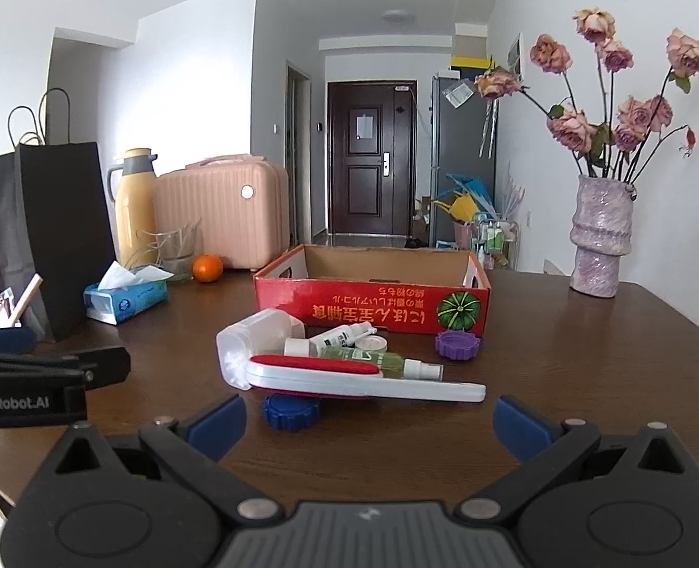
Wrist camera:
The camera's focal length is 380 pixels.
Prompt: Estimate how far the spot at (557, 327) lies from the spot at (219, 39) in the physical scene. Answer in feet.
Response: 10.9

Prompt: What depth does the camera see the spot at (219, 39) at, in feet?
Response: 8.6

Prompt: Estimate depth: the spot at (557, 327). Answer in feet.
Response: 1.7

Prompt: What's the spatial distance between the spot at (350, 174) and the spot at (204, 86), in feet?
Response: 8.4

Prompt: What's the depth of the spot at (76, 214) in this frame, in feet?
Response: 1.8

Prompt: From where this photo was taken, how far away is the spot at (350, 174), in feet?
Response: 16.3

